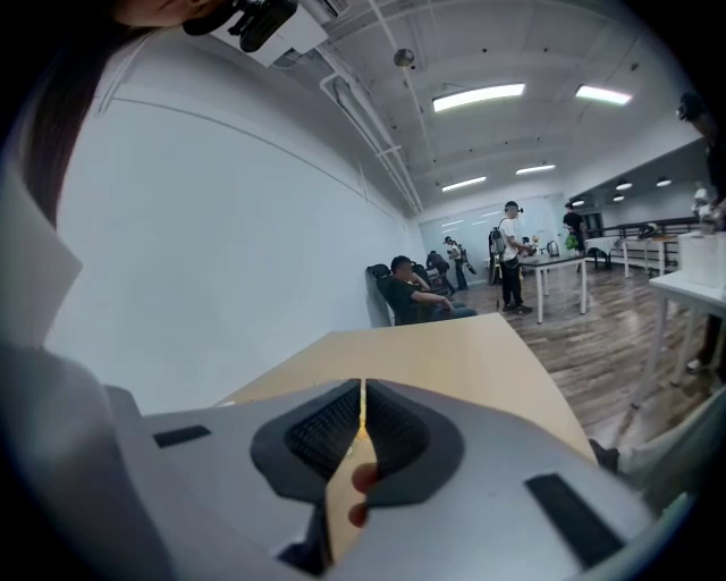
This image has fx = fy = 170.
Prompt: depth from camera for pixel (336, 304)
(in meters) Tell me briefly.
Response: Looks like 1.29 m.

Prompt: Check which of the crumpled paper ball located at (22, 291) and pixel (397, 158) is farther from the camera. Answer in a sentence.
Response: No crumpled paper ball in view, so I can't say.

Prompt: Is a chair in the frame? Reply YES or NO.
Response: YES

